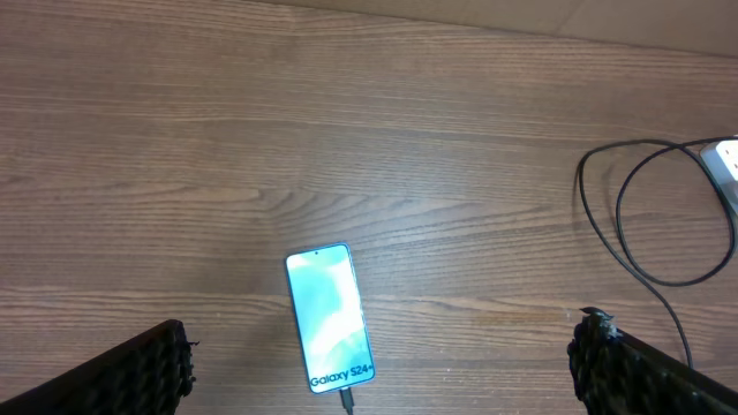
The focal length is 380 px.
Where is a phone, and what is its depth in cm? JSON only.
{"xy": [321, 277], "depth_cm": 43.3}
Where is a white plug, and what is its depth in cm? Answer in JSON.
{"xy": [718, 155], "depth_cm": 51.6}
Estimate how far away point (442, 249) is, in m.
0.47
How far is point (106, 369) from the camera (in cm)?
6.5
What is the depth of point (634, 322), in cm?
48.5
